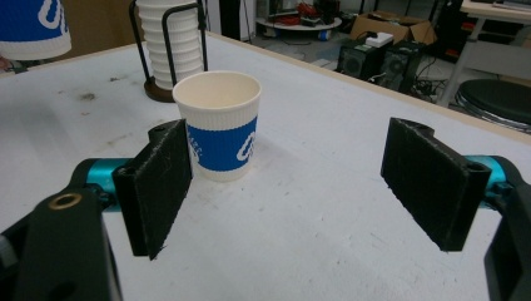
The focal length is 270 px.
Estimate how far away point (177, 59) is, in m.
0.389
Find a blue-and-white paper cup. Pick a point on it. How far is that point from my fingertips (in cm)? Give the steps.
Where the fingertips would meet: pixel (287, 165), depth ≈ 11.2 cm
Blue-and-white paper cup: pixel (216, 95), depth ≈ 28.1 cm
Forward = object depth − fingertip depth = 28.1 − 11.2 = 16.9 cm
Right of the fingertips ≈ -6.0 cm
Down from the fingertips ≈ -6.2 cm
Straight-line distance = √(forward² + right² + down²) = √(16.9² + (-6.0)² + (-6.2)²) = 19.0 cm
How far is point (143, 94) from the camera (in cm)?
42.9
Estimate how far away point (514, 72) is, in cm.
142.1
